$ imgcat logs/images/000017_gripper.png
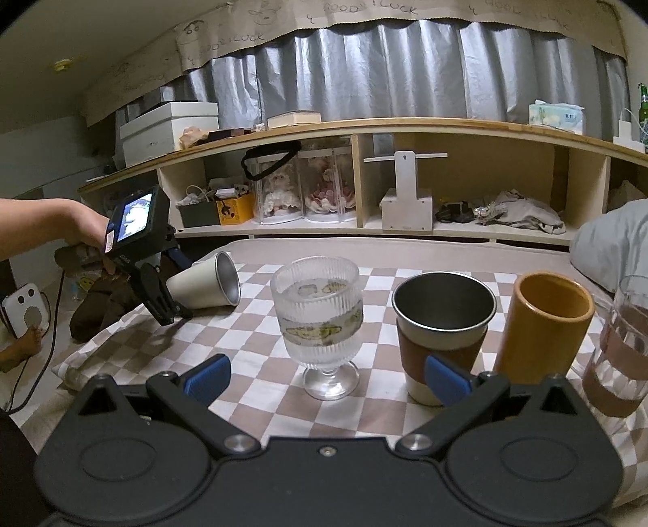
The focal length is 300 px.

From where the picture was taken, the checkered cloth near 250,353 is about 13.4 inches away.
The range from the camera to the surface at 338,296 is 8.5 inches.
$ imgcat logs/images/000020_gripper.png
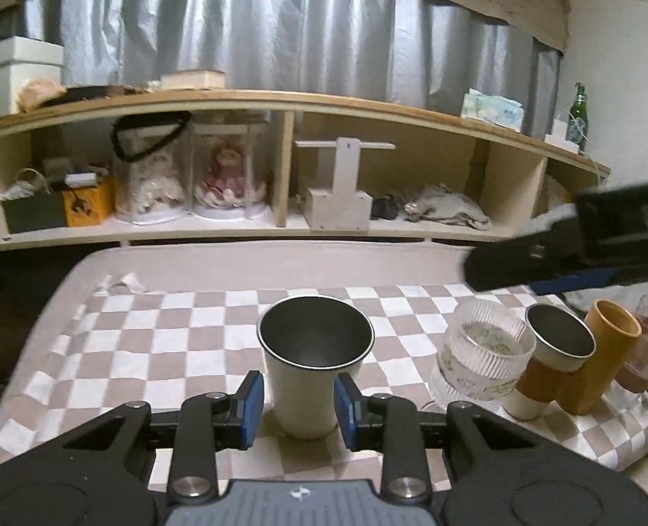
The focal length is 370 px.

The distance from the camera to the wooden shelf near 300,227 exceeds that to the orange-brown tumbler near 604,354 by 19.0 inches.
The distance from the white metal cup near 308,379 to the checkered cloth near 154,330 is 9.0 inches.
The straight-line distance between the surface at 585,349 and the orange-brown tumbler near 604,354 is 1.5 inches.
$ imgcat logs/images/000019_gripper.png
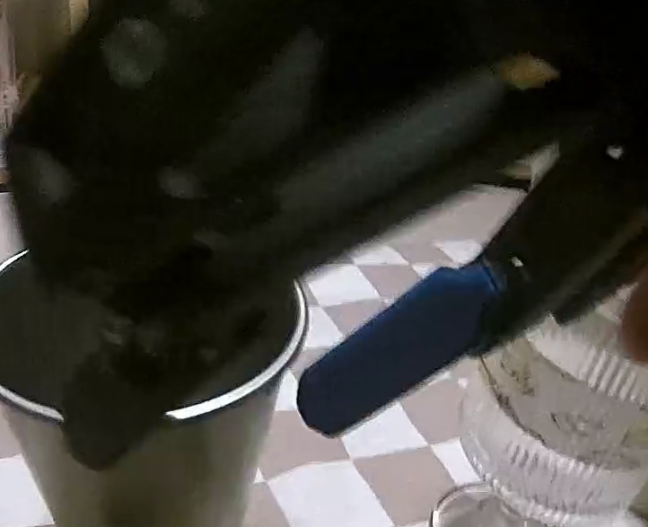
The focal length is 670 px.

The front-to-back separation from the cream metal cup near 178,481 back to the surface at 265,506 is 3.7 inches.
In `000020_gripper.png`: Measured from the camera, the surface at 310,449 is 10.7 inches away.
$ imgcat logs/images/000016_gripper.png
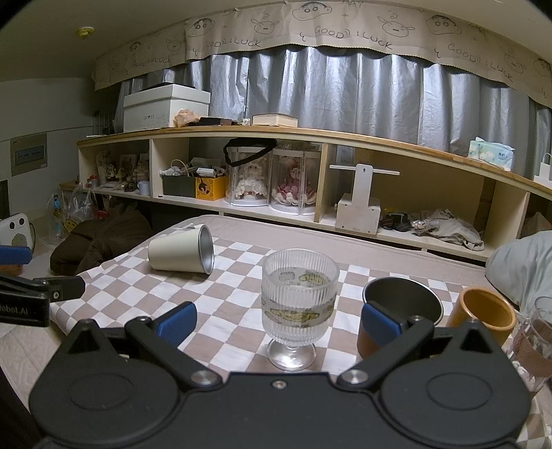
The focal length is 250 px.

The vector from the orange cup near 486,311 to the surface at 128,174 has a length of 61.3 inches.
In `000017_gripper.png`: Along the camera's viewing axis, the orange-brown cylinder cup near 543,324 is 6.4 inches out.
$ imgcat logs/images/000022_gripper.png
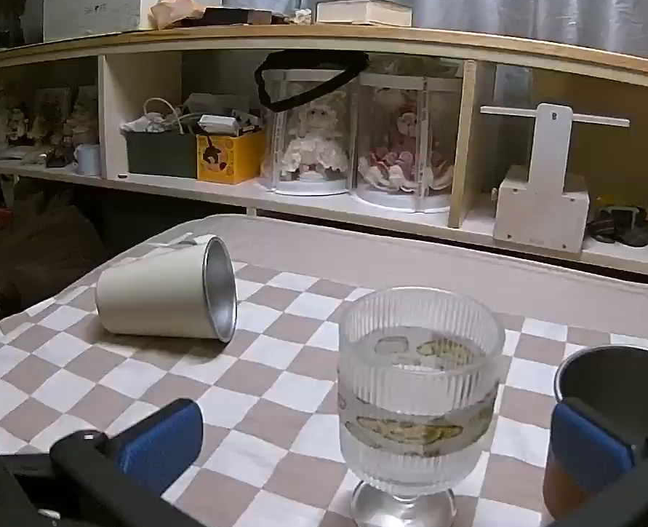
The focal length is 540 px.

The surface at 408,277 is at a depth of 25.3 inches.
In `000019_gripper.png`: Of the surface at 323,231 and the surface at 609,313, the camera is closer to the surface at 323,231.
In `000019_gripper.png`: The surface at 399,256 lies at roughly 17.6 inches from the camera.
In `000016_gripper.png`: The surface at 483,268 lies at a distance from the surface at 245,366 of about 30.3 inches.
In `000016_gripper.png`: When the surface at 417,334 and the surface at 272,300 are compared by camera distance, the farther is the surface at 272,300.
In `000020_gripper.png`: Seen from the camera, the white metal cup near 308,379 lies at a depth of 9.1 inches.
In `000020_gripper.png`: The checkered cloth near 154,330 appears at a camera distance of 14.7 inches.
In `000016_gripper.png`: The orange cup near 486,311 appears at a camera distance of 7.8 inches.
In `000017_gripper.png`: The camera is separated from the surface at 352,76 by 34.1 inches.
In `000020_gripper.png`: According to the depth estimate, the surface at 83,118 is 21.7 inches from the camera.
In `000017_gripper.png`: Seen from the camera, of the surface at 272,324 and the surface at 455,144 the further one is the surface at 455,144.
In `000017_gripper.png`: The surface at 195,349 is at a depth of 14.0 inches.
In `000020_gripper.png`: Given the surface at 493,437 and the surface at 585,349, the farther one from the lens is the surface at 585,349.
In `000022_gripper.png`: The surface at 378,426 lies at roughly 8.4 inches from the camera.
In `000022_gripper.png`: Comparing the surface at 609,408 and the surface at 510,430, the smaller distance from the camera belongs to the surface at 609,408.
